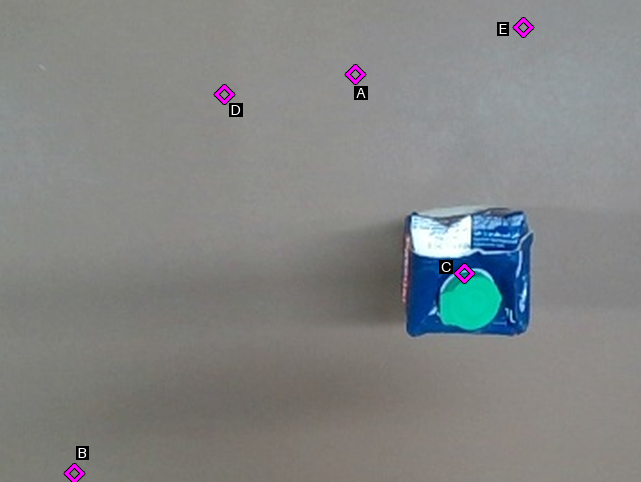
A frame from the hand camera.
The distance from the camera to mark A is 56.7 cm.
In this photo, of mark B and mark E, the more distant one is mark B.
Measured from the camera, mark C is 37.2 cm away.
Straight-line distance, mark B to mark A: 42.2 cm.
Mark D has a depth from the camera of 58.3 cm.
